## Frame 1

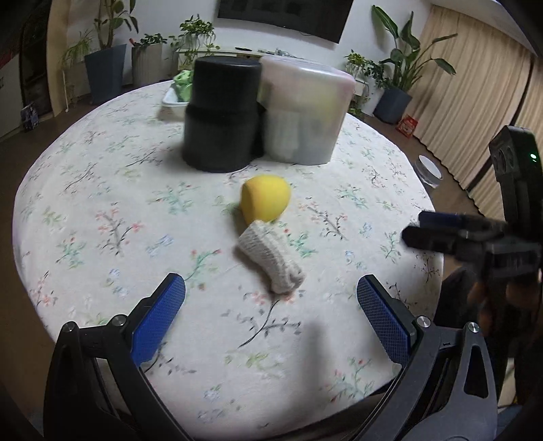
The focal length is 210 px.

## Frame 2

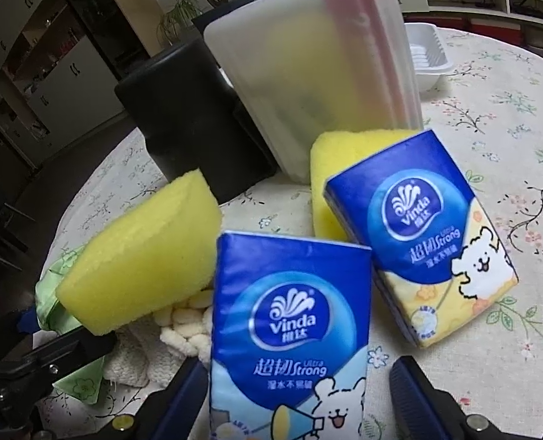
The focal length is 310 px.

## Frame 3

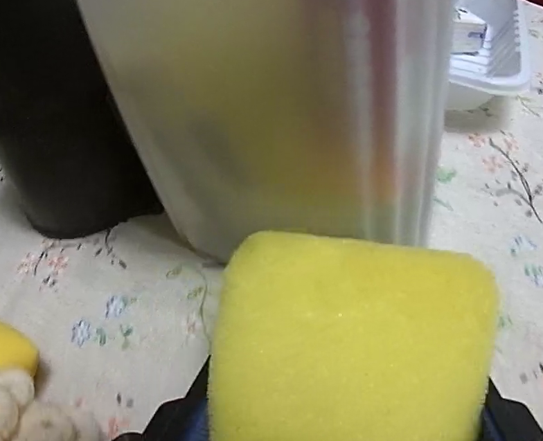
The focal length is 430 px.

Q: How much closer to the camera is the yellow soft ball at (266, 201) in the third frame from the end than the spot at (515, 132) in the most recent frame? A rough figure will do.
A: 33 mm.
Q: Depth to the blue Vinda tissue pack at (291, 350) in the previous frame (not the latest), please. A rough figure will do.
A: 83 mm.
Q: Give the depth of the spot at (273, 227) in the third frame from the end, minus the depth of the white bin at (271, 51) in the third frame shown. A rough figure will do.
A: 95 mm.
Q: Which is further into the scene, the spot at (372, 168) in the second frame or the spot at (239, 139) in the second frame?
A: The spot at (239, 139) in the second frame.
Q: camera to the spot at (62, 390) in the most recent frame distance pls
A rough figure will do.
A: 126 mm.
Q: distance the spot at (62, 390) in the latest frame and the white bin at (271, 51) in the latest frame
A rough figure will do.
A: 124 mm.
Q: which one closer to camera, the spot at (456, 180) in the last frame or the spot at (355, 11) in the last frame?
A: The spot at (355, 11) in the last frame.
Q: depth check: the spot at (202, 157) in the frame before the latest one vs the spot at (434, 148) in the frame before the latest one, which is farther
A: The spot at (202, 157) in the frame before the latest one.
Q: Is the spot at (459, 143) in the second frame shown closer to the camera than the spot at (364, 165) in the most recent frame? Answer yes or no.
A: No.
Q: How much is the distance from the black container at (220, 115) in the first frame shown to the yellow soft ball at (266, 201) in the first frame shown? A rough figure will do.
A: 92 mm.
